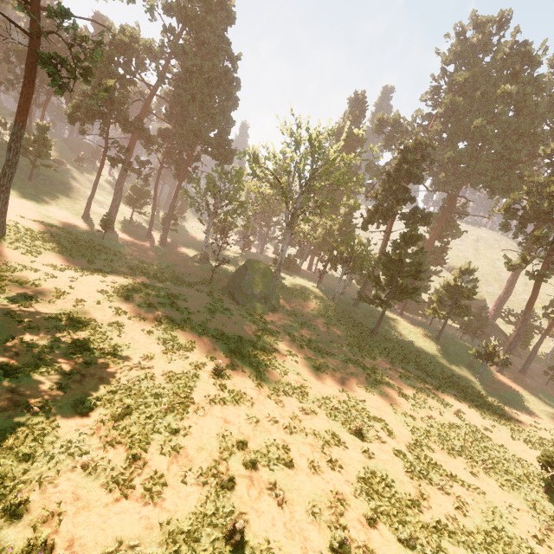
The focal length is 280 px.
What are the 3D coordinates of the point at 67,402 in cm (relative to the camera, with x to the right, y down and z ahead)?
(-822, 492, 1089)

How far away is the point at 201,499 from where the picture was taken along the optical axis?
9.27 m

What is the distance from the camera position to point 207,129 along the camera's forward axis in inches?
1575

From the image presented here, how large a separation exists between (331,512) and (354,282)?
5736 cm

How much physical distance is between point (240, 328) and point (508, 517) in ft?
64.4

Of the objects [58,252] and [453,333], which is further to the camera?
[453,333]

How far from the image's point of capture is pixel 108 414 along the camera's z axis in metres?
11.1

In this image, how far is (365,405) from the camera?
20.0 metres

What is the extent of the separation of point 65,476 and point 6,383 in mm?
5023

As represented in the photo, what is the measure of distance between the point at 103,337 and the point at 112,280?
10217 millimetres

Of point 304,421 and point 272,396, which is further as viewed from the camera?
point 272,396

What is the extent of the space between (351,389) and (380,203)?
2472 centimetres

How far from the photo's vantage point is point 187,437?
11.4m

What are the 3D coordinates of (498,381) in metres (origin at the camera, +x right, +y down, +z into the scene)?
(27.22, 12.84, 34.09)

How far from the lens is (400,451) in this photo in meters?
16.0

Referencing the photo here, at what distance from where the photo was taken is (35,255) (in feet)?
76.6

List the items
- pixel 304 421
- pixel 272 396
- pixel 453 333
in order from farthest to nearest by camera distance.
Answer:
pixel 453 333 > pixel 272 396 > pixel 304 421

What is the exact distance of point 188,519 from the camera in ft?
27.9

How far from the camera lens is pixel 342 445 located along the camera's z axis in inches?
580

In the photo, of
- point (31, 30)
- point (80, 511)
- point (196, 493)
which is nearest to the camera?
point (80, 511)

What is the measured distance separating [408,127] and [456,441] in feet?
179

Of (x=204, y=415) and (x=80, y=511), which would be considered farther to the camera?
(x=204, y=415)

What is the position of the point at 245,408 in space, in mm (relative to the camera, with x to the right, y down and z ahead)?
(-1658, 6883, 14539)
